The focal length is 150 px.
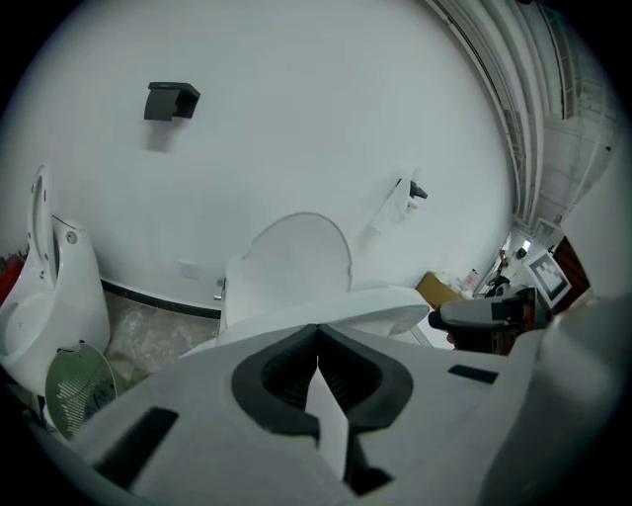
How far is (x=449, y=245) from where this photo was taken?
1173mm

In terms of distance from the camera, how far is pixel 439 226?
3.230ft

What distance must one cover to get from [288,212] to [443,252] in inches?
58.37

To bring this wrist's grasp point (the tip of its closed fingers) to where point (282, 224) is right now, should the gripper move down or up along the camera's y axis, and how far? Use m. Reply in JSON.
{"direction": "up", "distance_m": 0.116}

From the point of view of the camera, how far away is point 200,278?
655mm

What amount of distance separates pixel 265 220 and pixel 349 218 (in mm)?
403

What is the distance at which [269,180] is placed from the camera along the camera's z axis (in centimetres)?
54.7

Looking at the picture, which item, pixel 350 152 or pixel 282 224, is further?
pixel 350 152

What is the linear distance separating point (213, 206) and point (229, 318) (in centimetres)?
45.1

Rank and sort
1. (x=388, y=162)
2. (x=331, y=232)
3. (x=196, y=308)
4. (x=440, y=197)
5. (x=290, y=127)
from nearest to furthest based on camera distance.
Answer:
(x=331, y=232), (x=290, y=127), (x=388, y=162), (x=196, y=308), (x=440, y=197)

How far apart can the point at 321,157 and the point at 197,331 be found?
3.678 ft

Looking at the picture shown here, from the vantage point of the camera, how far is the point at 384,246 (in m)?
0.90

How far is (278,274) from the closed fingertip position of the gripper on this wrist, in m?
0.28

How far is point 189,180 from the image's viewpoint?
448mm

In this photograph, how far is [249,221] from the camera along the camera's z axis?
0.60m

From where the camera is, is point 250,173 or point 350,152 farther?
point 350,152

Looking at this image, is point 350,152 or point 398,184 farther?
point 398,184

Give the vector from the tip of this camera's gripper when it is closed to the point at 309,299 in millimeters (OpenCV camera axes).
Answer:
(-27, 88, 315)

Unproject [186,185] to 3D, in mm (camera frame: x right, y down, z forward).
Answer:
(-515, -265, 452)

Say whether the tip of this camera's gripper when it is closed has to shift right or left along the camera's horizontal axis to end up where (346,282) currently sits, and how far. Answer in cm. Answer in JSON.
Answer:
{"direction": "right", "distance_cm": 8.4}

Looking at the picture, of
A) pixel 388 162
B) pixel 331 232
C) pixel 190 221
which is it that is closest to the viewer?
pixel 331 232

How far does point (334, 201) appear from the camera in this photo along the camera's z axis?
664mm

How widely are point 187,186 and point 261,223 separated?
1.144 ft

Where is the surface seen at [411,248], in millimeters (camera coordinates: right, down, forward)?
(705, -25, 997)

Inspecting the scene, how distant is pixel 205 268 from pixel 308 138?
749 millimetres

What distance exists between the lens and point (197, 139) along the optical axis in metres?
0.39

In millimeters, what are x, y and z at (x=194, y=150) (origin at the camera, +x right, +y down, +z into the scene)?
(-458, -381, 402)
